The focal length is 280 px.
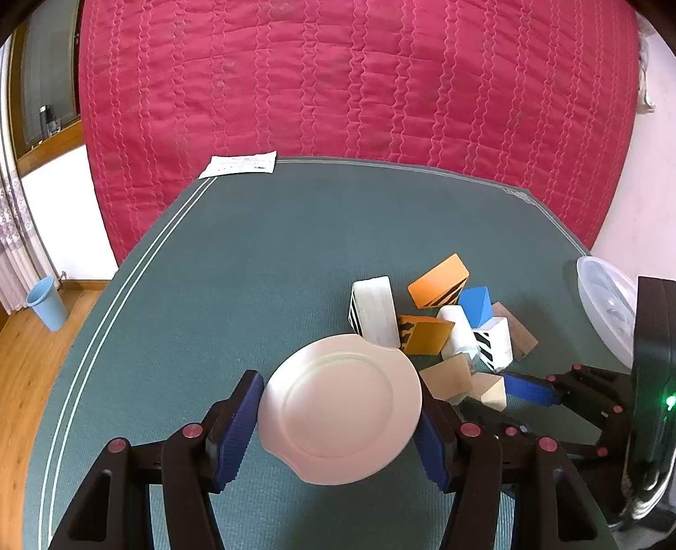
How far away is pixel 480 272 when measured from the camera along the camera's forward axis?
298mm

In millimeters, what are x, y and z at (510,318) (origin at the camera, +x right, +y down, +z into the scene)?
(162, 37, 226)

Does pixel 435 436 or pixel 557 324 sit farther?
pixel 557 324

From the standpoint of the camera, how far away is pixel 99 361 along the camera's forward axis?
0.558ft

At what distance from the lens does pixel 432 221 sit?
1.241 ft

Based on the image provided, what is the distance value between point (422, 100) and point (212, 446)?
2.212ft

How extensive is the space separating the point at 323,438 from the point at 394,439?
2.6cm

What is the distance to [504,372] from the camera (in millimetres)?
184

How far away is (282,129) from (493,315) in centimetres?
54.6

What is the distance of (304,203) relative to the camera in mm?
391

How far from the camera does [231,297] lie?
0.796 ft

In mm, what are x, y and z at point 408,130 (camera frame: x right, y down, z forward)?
(158, -330, 566)

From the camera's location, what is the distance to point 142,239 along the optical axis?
30.9cm

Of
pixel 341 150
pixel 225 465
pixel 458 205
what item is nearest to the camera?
pixel 225 465

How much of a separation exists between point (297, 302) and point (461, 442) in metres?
0.19

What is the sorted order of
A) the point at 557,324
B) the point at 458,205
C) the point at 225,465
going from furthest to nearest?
the point at 458,205, the point at 557,324, the point at 225,465

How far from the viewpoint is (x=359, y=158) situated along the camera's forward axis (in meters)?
0.60

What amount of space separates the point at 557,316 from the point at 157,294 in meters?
0.44

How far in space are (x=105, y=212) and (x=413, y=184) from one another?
2.763 ft

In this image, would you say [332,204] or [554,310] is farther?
[332,204]

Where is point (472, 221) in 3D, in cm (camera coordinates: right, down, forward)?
(20.9, -8.7, 39.7)

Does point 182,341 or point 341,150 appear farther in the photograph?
point 341,150

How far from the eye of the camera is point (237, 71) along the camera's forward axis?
461mm
